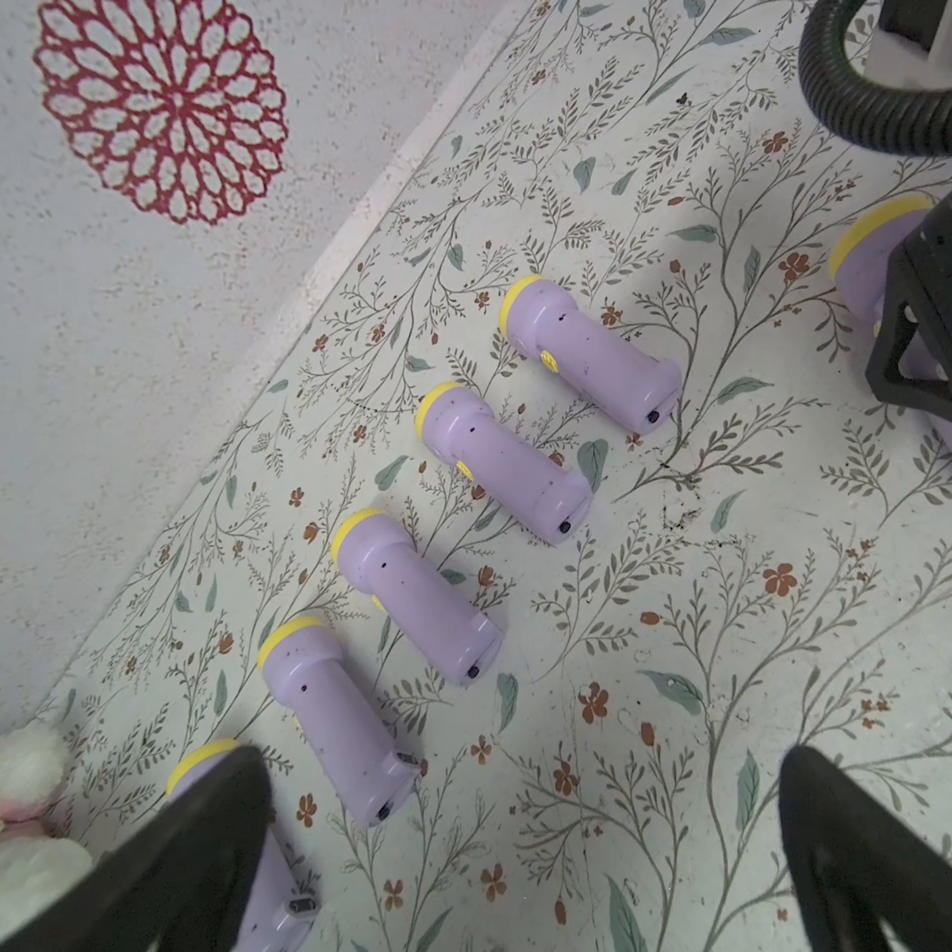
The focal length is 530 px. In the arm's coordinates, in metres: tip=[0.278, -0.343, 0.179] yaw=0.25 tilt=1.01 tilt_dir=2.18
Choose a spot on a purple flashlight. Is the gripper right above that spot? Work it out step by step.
Purple flashlight: pixel (370, 771)
Where the gripper would land: (722, 754)
Offset right in the picture ≈ -0.174 m
Offset up in the picture ≈ -0.008 m
Picture right, in the arm's axes = (cos(yaw), sin(yaw)) = (cos(0.25), sin(0.25)) = (0.969, 0.247)
Picture up, in the arm's axes = (-sin(yaw), cos(yaw)) = (-0.247, 0.969)
Move = offset right · picture right + offset up · picture up = -0.174 · (0.969, 0.247) + (-0.008) · (-0.247, 0.969) = (-0.167, -0.051) m
New position = tip + move = (0.278, -0.343) + (-0.167, -0.051) = (0.111, -0.394) m
Distance to move = √((-0.167)² + (-0.051)²) = 0.175 m
Lined up (within 0.02 m)? 0.175 ≥ 0.02, so no
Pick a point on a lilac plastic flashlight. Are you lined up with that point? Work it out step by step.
Lilac plastic flashlight: pixel (629, 385)
Where the gripper would land: (722, 754)
Offset right in the picture ≈ -0.016 m
Offset up in the picture ≈ 0.164 m
Picture right, in the arm's axes = (cos(yaw), sin(yaw)) = (cos(0.25), sin(0.25)) = (0.969, 0.247)
Picture up, in the arm's axes = (-sin(yaw), cos(yaw)) = (-0.247, 0.969)
Move = offset right · picture right + offset up · picture up = -0.016 · (0.969, 0.247) + 0.164 · (-0.247, 0.969) = (-0.056, 0.155) m
New position = tip + move = (0.278, -0.343) + (-0.056, 0.155) = (0.222, -0.188) m
Distance to move = √((-0.056)² + 0.155²) = 0.165 m
Lined up (within 0.02 m)? 0.165 ≥ 0.02, so no
